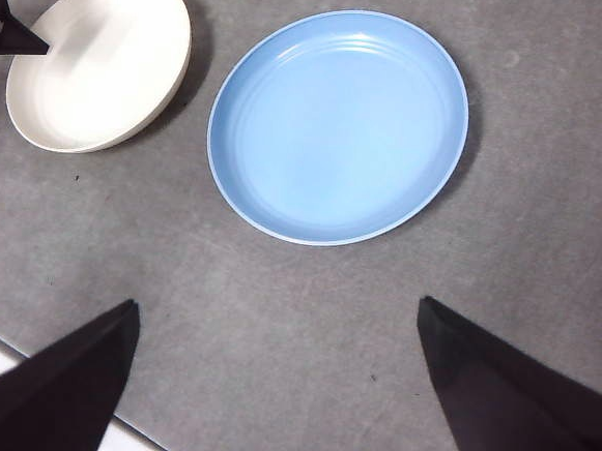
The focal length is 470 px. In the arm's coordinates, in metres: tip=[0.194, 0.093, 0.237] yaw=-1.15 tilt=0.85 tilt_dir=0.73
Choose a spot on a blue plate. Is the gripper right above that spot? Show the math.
Blue plate: at (338, 124)
Where the gripper would land: (382, 374)
Gap right in the picture ~ -0.017 m
Gap up in the picture ~ 0.190 m
Picture right, in the arm's axes = (cos(yaw), sin(yaw)) = (cos(-1.15), sin(-1.15)) = (0.408, -0.913)
Picture up, in the arm's axes = (-sin(yaw), cos(yaw)) = (0.913, 0.408)
Move = gap right * picture right + gap up * picture up = -0.017 * (0.408, -0.913) + 0.190 * (0.913, 0.408) = (0.167, 0.093) m
New position = tip + move = (0.194, 0.093) + (0.167, 0.093) = (0.361, 0.186) m
Distance to move = sqrt(0.167**2 + 0.093**2) = 0.191 m
Lined up (within 0.02 m)? 0.191 >= 0.02, so no
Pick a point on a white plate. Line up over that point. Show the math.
White plate: at (94, 57)
Where the gripper would land: (382, 374)
Gap right in the picture ~ -0.259 m
Gap up in the picture ~ 0.305 m
Picture right, in the arm's axes = (cos(yaw), sin(yaw)) = (cos(-1.15), sin(-1.15)) = (0.408, -0.913)
Picture up, in the arm's axes = (-sin(yaw), cos(yaw)) = (0.913, 0.408)
Move = gap right * picture right + gap up * picture up = -0.259 * (0.408, -0.913) + 0.305 * (0.913, 0.408) = (0.173, 0.361) m
New position = tip + move = (0.194, 0.093) + (0.173, 0.361) = (0.367, 0.454) m
Distance to move = sqrt(0.173**2 + 0.361**2) = 0.400 m
Lined up already (within 0.02 m)? 0.400 >= 0.02, so no
